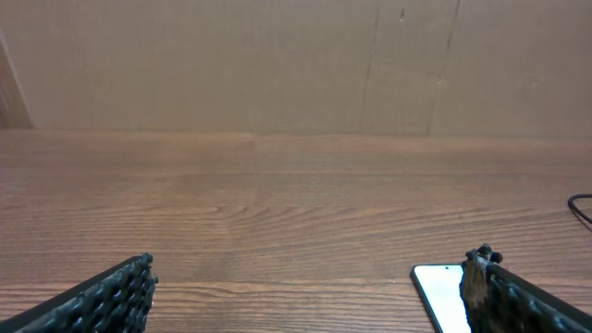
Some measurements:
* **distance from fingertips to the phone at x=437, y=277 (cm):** 26.3
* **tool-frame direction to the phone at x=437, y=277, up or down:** down
